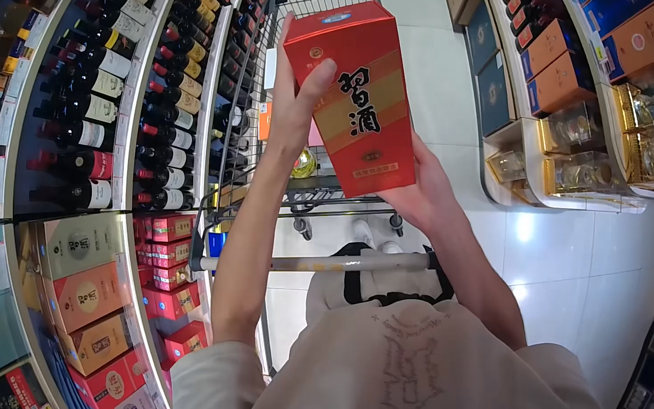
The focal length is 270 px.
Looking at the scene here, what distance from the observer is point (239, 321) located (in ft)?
1.066

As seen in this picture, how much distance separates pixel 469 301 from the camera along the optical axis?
31.8 centimetres

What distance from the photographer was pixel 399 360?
255 millimetres

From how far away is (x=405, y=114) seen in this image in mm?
264

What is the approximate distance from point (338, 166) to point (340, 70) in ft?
0.407

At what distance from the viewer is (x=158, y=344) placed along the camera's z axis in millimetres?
1060

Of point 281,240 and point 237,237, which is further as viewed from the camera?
point 281,240

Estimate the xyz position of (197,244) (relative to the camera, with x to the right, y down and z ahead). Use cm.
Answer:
(-28.0, 7.9, 53.8)

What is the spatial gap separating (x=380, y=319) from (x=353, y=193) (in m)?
0.163

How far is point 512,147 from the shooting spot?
3.590 feet

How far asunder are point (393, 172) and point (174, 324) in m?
1.268

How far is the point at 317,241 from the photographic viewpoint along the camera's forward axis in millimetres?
1409

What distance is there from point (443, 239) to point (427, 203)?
5.0 cm

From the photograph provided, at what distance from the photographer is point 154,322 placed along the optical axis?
108.4 cm

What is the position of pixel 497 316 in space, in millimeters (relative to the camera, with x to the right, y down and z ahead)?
(239, 154, 307)

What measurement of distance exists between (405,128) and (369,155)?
0.176ft

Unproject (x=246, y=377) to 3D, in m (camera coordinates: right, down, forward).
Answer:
(-0.095, 0.187, 0.250)

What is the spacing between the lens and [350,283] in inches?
19.08

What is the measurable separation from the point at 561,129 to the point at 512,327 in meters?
0.871
